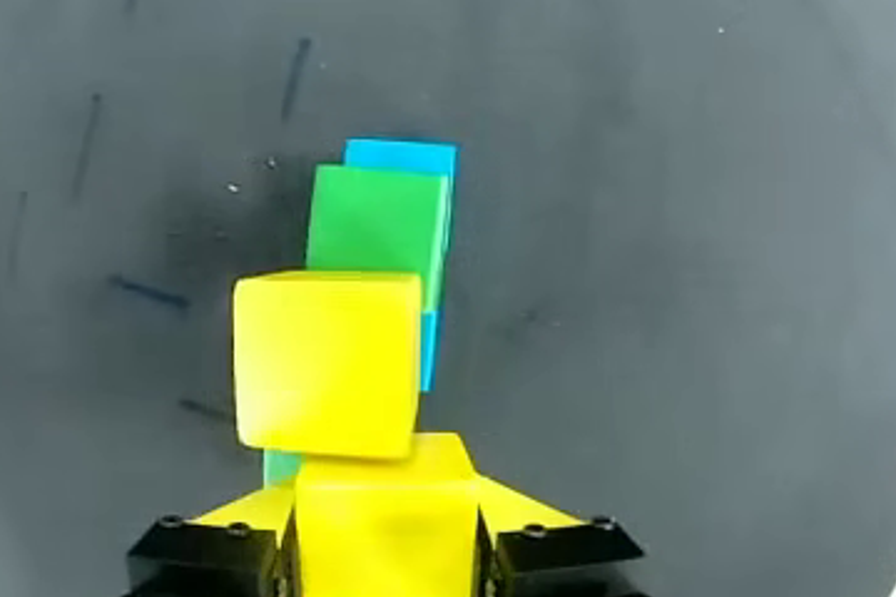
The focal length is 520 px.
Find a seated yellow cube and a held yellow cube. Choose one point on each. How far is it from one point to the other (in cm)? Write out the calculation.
Seated yellow cube: at (324, 364), depth: about 8.6 cm
Held yellow cube: at (384, 550), depth: about 8.4 cm
Offset in the image plane: about 3.5 cm
Depth offset = 8.6 - 8.4 = 0.2 cm
Total distance = sqrt(offset in the image plane^2 + depth offset^2) = sqrt(3.5^2 + 0.2^2) = 3.5 cm
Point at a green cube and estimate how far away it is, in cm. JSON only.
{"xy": [384, 225], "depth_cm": 11.4}
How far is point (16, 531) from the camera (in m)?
0.200
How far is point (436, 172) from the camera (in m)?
0.139
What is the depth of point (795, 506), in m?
0.161
